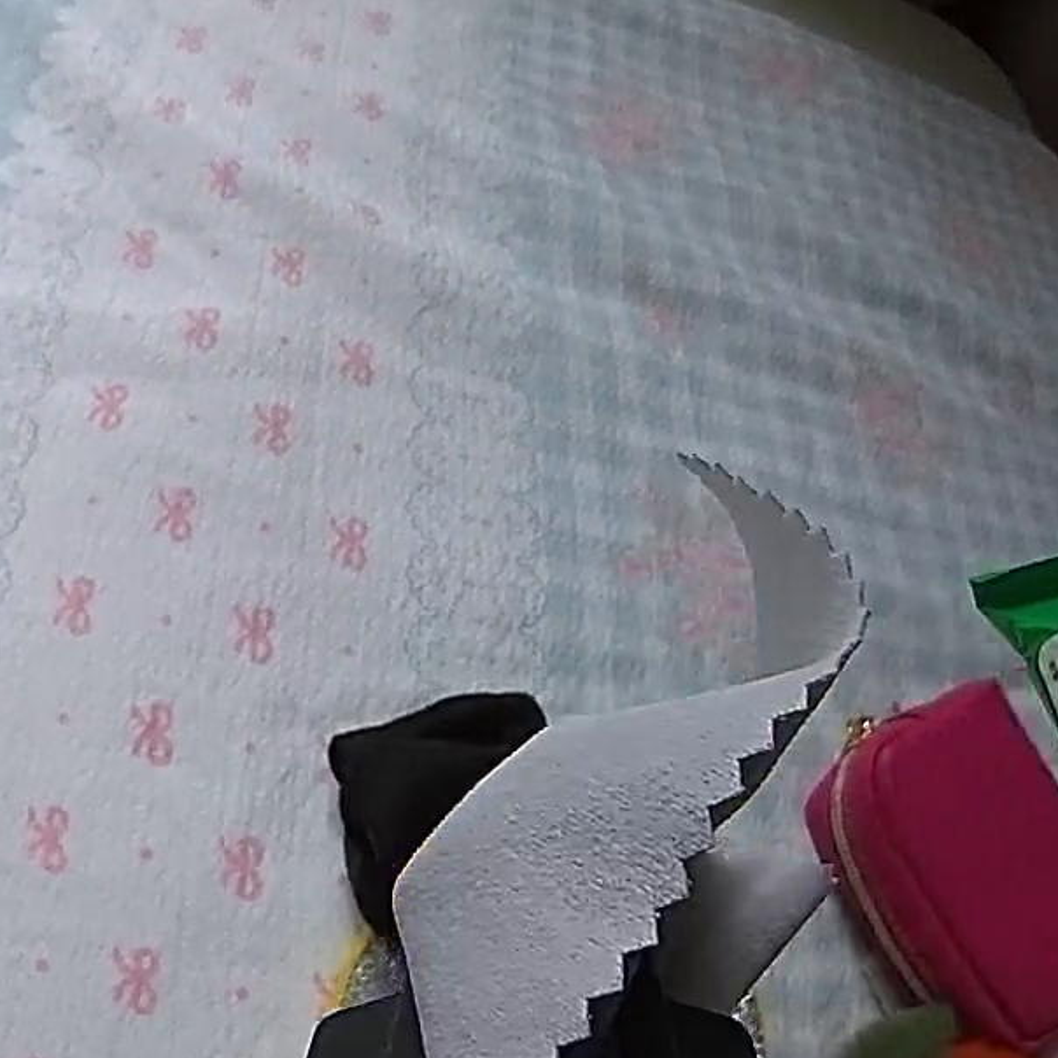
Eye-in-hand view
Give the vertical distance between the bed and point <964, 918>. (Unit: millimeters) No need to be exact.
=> 39 mm
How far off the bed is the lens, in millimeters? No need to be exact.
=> 257 mm
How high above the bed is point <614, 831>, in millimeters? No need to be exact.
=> 176 mm
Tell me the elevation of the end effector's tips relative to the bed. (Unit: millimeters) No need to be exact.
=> 130 mm
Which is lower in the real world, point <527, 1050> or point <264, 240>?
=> Point <264, 240>
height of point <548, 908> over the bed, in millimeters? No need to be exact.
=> 174 mm
